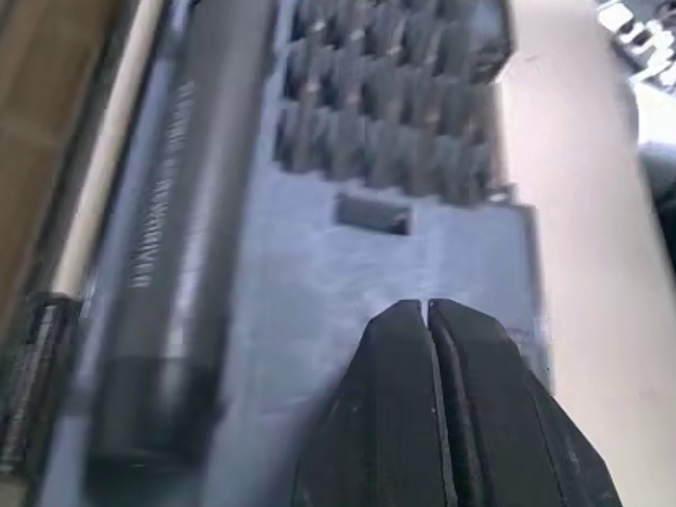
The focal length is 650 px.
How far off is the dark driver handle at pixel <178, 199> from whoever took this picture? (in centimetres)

10.0

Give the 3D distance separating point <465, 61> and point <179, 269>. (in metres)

0.083

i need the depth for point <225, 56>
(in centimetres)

11.7

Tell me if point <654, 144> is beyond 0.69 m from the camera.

no

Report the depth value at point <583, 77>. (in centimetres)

18.6

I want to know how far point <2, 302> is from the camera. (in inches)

4.1

